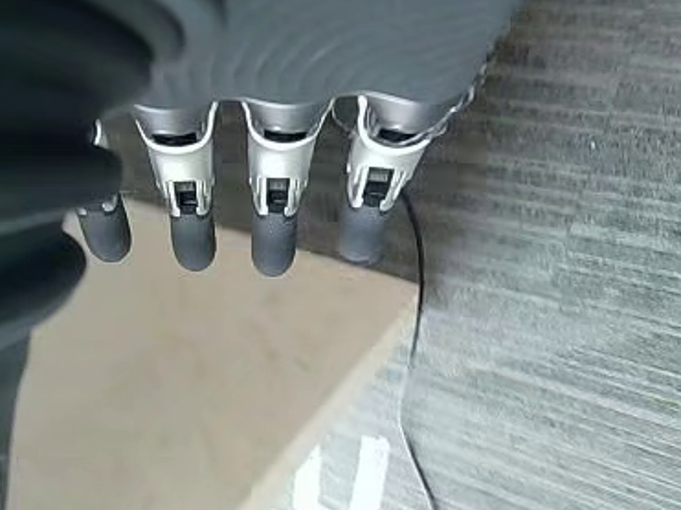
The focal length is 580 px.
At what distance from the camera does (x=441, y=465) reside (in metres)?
0.826

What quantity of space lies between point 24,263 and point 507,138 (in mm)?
643

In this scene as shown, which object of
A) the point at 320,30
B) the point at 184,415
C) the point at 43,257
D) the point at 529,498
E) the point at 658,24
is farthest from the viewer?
the point at 529,498

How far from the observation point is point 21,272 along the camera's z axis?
5.9 cm

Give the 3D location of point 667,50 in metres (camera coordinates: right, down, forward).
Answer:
(0.273, -0.170, 0.596)

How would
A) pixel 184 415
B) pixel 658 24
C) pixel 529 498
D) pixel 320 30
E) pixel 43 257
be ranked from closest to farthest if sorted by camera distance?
pixel 43 257
pixel 320 30
pixel 184 415
pixel 658 24
pixel 529 498

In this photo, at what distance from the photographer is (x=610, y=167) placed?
0.639 metres

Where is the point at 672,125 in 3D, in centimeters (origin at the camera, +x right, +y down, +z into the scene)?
(29.0, -11.0, 61.3)

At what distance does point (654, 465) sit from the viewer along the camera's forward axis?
717 millimetres

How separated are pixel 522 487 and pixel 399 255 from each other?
35.1cm

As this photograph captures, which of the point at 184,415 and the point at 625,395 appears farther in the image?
the point at 625,395

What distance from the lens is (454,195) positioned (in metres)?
0.698

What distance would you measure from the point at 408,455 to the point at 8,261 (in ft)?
2.779

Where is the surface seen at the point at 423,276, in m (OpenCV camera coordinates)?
(0.096, 0.028, 0.736)

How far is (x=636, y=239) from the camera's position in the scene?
652 mm

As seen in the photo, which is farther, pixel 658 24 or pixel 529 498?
pixel 529 498

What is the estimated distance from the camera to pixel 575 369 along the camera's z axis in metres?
0.714

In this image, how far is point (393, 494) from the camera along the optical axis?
87.6 cm

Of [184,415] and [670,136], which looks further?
[670,136]

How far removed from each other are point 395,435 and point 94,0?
2.750 feet

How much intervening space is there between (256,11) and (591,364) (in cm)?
70.7

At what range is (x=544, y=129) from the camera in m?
0.649
